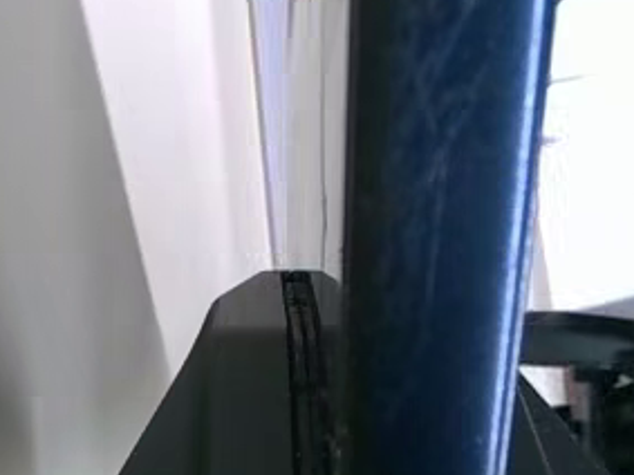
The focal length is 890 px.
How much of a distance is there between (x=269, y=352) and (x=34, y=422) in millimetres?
63

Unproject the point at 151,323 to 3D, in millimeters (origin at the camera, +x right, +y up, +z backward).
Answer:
(-30, -16, -157)

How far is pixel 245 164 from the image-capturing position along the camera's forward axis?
214 millimetres

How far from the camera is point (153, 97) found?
0.565 ft

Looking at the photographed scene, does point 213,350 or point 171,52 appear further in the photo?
point 171,52

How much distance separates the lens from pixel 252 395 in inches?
2.69

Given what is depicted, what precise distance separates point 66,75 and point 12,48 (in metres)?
0.013

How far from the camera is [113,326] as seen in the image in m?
0.145

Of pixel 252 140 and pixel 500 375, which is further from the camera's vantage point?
pixel 252 140

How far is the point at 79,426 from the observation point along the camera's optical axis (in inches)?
5.19

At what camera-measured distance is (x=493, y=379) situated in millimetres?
55

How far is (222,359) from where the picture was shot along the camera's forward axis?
2.82 inches

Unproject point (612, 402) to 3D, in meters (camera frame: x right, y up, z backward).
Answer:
(0.087, -0.049, -0.267)

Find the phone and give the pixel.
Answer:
(460, 106)

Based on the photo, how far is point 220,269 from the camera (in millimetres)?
189

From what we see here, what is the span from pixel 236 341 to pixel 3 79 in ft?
0.252

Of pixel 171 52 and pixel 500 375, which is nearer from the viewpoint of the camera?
pixel 500 375

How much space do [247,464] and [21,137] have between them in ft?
0.277
